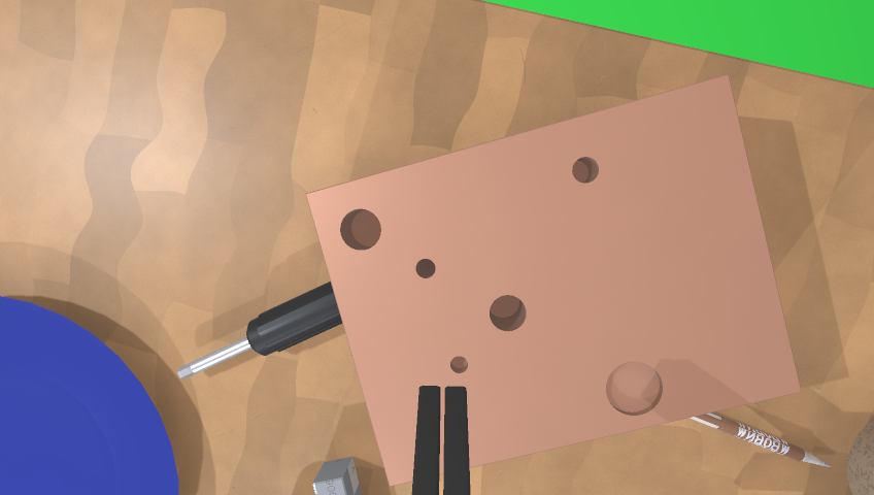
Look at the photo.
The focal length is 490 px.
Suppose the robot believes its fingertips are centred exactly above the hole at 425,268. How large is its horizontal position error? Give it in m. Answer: 0.030 m
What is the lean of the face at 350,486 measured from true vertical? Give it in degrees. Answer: 1 degree
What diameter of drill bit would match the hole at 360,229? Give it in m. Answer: 0.019 m
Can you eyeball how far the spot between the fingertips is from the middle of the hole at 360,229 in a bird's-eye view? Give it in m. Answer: 0.063 m
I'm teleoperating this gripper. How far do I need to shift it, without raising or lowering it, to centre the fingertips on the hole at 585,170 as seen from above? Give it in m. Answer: 0.094 m
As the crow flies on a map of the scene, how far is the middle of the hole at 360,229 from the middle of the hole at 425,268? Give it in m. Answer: 0.036 m
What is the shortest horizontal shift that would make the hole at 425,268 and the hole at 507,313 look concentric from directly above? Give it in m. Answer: 0.044 m
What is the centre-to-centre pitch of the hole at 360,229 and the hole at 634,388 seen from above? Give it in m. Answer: 0.147 m
